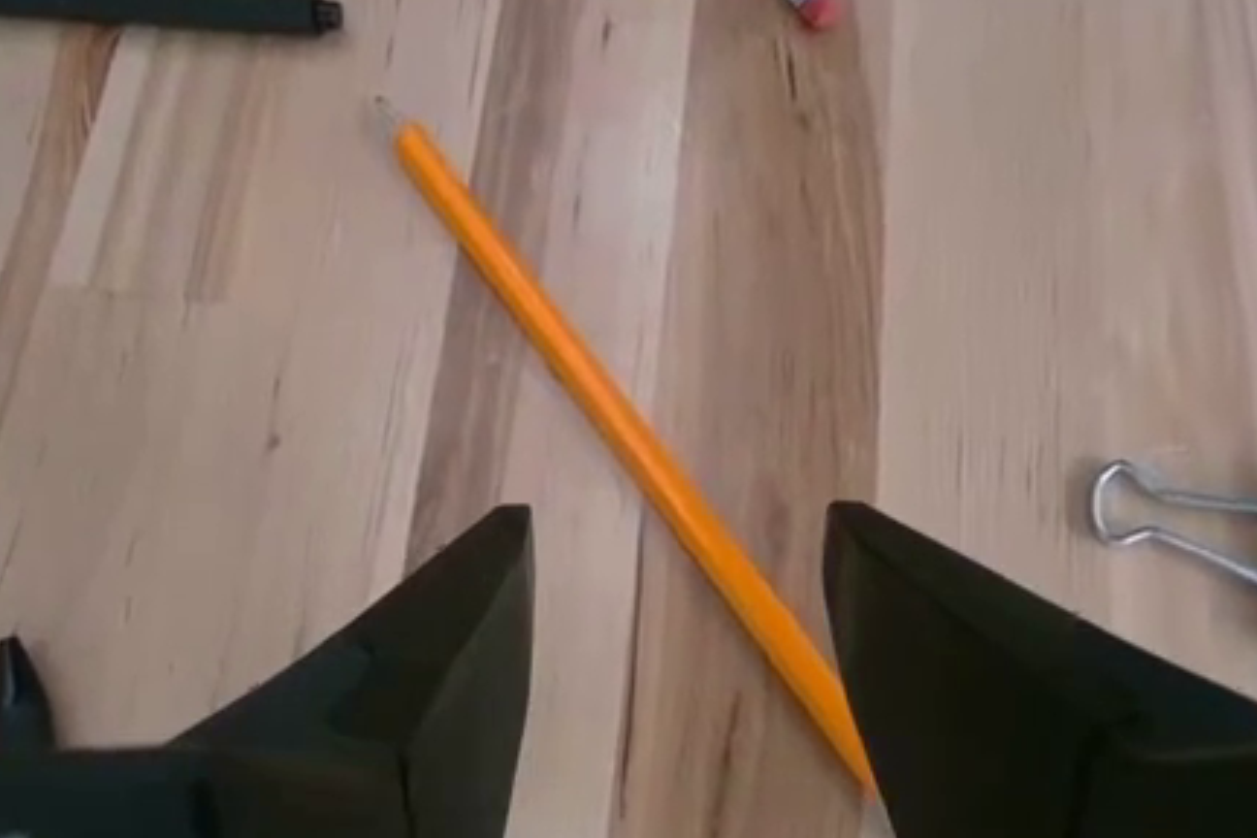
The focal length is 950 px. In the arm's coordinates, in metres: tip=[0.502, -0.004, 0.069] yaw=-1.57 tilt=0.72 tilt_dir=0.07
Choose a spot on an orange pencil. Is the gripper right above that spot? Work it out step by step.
Orange pencil: pixel (711, 545)
Where the gripper would land: (681, 606)
Error right in the image: about 0.005 m
Error up in the image: about 0.011 m
Image right, in the arm's axes = (cos(yaw), sin(yaw)) = (cos(-1.57), sin(-1.57)) = (0.001, -1.000)
Image up, in the arm's axes = (-sin(yaw), cos(yaw)) = (1.000, 0.001)
Move = error right * image right + error up * image up = 0.005 * (0.001, -1.000) + 0.011 * (1.000, 0.001) = (0.011, -0.005) m
Target = tip + move = (0.502, -0.004) + (0.011, -0.005) = (0.513, -0.009) m
Distance to move = sqrt(0.011^2 + (-0.005)^2) = 0.012 m
Lined up (within 0.02 m)? 0.012 < 0.02, so yes
